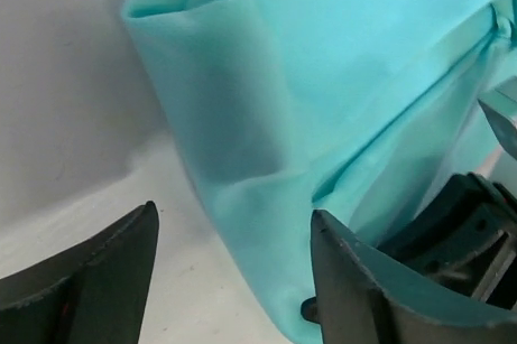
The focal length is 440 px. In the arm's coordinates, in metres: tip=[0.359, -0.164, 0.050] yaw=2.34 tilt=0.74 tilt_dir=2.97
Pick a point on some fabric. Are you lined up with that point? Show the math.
Fabric: at (321, 39)
Going straight down, the gripper lands at: (178, 171)
Offset right in the picture ≈ 0.066 m
Offset up in the picture ≈ 0.047 m
Picture right, in the arm's axes = (cos(yaw), sin(yaw)) = (cos(2.34), sin(2.34)) = (-0.696, 0.718)
Picture up, in the arm's axes = (-sin(yaw), cos(yaw)) = (-0.718, -0.696)
Move = offset right * picture right + offset up * picture up = 0.066 * (-0.696, 0.718) + 0.047 * (-0.718, -0.696) = (-0.080, 0.015) m
Target = tip + move = (0.359, -0.164) + (-0.080, 0.015) = (0.279, -0.149) m
Distance to move = sqrt((-0.080)^2 + 0.015^2) = 0.081 m
Lined up (within 0.02 m)? 0.081 >= 0.02, so no
